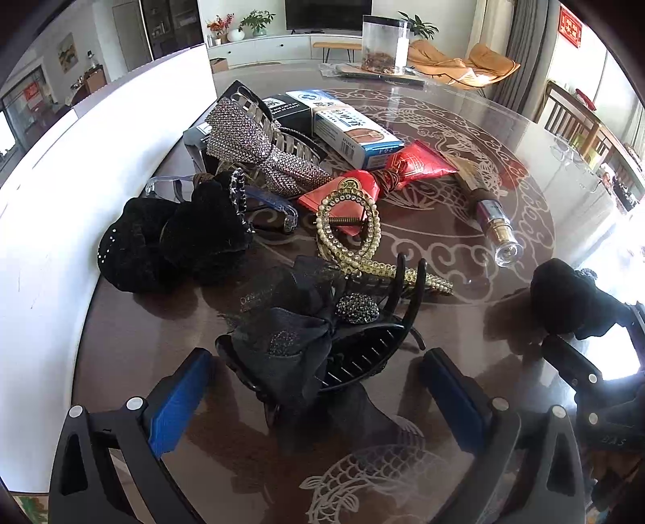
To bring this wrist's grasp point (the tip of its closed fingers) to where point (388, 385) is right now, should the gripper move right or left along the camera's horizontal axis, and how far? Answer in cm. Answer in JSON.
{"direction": "right", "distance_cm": 3.5}

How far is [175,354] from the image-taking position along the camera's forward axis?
0.381ft

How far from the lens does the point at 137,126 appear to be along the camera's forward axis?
14.2 cm

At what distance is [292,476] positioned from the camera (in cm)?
8.7

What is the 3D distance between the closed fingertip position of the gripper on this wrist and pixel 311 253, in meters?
0.052

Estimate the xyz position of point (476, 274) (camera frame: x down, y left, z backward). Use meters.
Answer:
(-0.004, -0.102, -0.134)

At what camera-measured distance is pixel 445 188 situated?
0.170m

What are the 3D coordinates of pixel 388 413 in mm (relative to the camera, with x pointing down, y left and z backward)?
(62, -34, -101)

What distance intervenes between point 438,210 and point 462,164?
5.6 cm

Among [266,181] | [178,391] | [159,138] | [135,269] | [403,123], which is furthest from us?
[403,123]

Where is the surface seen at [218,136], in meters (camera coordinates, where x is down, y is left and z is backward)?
(-0.083, 0.055, -0.116)

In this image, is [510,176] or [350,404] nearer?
[350,404]

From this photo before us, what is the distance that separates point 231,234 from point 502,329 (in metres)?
0.159

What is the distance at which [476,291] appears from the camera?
0.421ft

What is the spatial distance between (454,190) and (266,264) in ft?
0.519

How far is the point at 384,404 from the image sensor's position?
4.08 inches

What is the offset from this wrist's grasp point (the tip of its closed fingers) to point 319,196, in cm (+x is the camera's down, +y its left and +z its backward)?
(-8.4, -0.2, -0.8)

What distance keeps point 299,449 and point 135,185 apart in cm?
22.8

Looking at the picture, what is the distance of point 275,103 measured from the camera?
182 mm

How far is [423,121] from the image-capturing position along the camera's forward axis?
0.232 metres

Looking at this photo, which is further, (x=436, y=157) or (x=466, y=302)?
(x=436, y=157)

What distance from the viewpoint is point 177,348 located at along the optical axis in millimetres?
118

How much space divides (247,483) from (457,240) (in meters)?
0.188

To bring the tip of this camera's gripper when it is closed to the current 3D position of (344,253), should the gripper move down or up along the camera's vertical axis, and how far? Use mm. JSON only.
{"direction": "up", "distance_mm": 48}

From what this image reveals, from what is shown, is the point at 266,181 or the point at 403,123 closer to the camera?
the point at 266,181

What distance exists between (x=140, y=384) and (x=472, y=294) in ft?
0.664

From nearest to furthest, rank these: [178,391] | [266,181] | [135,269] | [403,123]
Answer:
[178,391] < [135,269] < [266,181] < [403,123]
